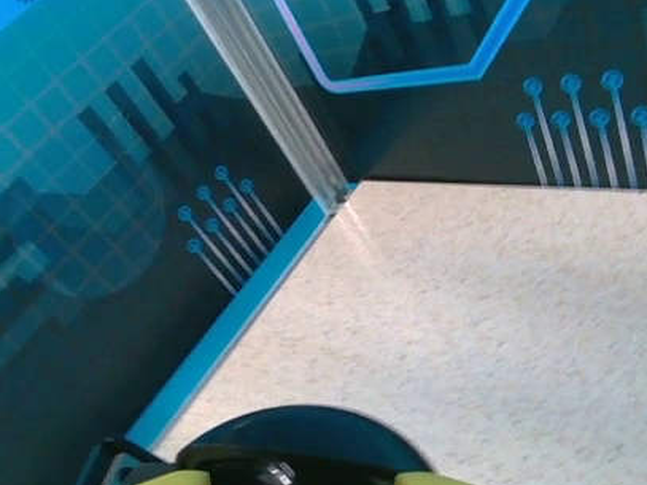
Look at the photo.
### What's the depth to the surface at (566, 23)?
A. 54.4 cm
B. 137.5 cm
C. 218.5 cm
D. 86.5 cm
A. 54.4 cm

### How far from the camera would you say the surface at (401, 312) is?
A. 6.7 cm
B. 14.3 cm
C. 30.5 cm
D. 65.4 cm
D. 65.4 cm

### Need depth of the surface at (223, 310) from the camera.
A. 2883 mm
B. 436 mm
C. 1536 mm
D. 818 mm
D. 818 mm

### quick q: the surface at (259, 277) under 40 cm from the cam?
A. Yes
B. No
B. No

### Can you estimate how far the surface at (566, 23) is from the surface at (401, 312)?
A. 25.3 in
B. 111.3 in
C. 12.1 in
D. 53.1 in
C. 12.1 in

